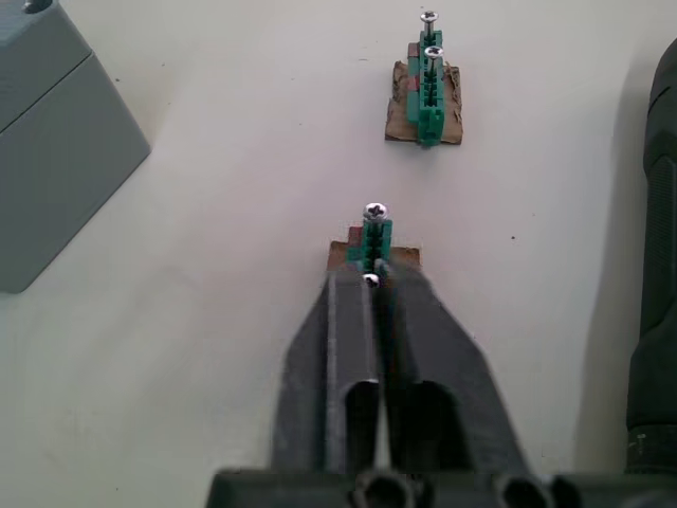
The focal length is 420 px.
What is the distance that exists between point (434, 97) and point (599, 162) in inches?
2.27

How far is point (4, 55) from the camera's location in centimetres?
10.3

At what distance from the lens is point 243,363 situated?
0.115 meters

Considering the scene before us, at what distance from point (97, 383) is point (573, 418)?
0.416ft

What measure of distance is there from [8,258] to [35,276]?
11mm

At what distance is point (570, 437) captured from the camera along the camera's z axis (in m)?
0.099

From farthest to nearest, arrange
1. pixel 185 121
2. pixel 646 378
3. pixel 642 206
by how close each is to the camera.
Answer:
pixel 185 121 → pixel 642 206 → pixel 646 378

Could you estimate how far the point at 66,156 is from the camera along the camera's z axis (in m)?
0.128

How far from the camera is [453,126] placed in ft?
0.477

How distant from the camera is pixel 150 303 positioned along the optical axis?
127mm

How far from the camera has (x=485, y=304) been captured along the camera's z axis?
116mm

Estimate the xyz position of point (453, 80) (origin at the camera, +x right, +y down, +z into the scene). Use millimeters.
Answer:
(42, -63, 152)

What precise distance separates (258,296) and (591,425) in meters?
0.093

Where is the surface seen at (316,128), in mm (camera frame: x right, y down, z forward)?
(-8, -45, 154)

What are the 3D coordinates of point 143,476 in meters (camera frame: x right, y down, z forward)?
(-0.049, 0.057, 0.103)

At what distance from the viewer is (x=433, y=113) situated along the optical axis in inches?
5.33

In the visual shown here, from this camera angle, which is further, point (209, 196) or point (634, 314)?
point (209, 196)

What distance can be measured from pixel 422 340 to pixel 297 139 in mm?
105

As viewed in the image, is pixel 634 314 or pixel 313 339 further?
pixel 634 314

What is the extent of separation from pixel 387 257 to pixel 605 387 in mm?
64

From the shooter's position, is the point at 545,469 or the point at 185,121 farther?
the point at 185,121

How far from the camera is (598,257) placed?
119 mm

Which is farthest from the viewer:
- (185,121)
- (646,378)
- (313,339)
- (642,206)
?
(185,121)
